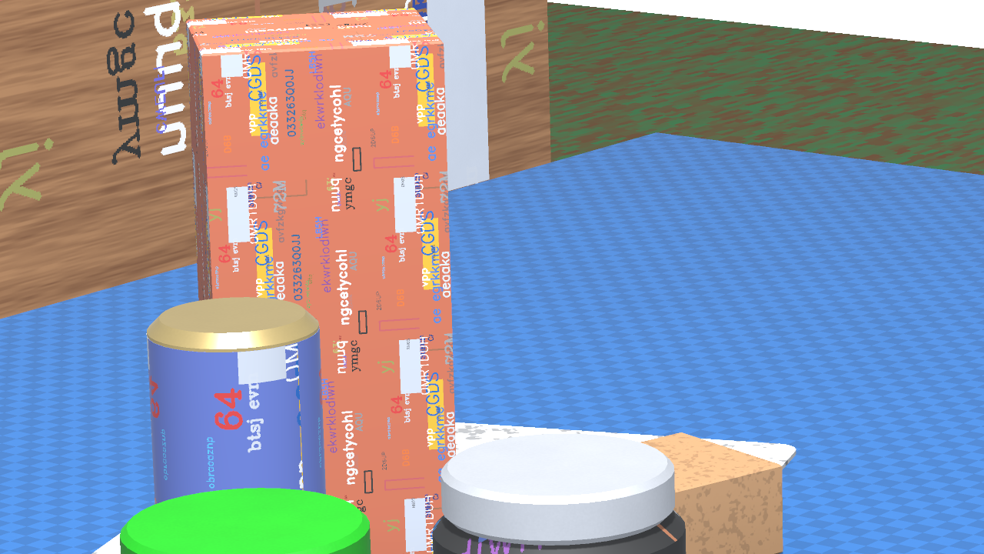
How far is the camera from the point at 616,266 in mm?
1811

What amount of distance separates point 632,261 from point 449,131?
312 mm

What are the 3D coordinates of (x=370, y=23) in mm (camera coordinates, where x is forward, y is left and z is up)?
(1294, 41, 85)

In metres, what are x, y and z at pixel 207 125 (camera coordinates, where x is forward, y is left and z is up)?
(1.251, 0.093, 0.049)

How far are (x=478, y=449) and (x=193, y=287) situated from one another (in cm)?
64.9

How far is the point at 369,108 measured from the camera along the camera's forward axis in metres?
1.258

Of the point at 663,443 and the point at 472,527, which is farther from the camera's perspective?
the point at 663,443

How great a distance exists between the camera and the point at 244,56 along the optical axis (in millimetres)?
1248

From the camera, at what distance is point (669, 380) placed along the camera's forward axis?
1.609m

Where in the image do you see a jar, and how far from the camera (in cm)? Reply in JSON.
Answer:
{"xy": [559, 498], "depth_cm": 111.1}

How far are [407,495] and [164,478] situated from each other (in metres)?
0.136

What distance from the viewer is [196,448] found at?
116.4 centimetres

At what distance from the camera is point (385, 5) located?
2055 millimetres

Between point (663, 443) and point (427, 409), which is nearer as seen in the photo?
point (427, 409)

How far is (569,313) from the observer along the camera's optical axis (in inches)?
67.94

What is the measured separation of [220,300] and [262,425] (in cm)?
5.4

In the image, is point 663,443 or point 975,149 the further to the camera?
point 975,149

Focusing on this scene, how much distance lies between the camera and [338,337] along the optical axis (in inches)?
50.17
